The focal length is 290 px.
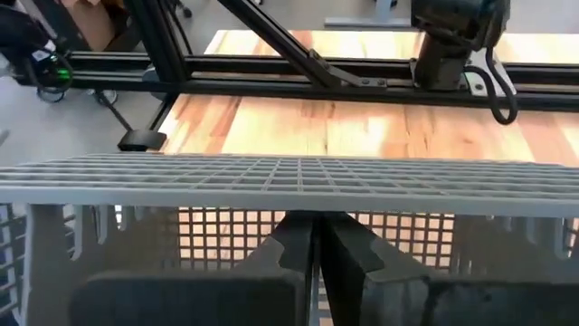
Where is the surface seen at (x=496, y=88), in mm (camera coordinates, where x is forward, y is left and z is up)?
(340, -243, 86)

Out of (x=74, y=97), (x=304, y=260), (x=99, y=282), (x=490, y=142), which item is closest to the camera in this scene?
(x=99, y=282)

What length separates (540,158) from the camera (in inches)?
12.19

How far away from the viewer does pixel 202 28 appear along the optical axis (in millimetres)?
1926

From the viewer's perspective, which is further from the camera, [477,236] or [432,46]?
[432,46]

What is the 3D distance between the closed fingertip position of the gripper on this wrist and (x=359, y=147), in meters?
0.24

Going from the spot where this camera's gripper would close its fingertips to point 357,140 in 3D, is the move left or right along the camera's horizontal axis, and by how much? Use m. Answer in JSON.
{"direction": "right", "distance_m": 0.071}

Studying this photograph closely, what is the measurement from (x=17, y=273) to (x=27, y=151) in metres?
1.73

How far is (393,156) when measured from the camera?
327 millimetres

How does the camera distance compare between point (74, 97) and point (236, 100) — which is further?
point (74, 97)

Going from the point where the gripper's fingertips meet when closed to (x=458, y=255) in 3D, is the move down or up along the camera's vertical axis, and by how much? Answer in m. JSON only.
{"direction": "down", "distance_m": 0.038}

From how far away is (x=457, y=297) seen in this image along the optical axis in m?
0.03

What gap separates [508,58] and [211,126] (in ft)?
1.40

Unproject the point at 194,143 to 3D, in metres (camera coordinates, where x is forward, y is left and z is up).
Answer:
(0.365, 0.115, 0.023)

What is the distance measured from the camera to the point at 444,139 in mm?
335

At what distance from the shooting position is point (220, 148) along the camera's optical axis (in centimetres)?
35.4

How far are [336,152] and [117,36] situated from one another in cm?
170.4

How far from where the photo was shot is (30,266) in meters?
0.10

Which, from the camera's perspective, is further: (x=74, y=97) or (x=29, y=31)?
(x=74, y=97)

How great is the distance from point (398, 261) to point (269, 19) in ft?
1.05

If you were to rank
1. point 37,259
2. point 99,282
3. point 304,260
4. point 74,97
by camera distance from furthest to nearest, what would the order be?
1. point 74,97
2. point 37,259
3. point 304,260
4. point 99,282

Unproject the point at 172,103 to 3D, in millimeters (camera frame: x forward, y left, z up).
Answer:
(418, 164, 84)

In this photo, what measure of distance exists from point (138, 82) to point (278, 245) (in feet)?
1.43

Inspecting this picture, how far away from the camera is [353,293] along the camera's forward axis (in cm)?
6.5

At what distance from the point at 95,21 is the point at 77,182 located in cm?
170.4

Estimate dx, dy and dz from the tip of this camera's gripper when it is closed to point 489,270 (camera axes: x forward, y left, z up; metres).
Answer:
(0.044, -0.096, -0.038)

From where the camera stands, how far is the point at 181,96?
425 millimetres
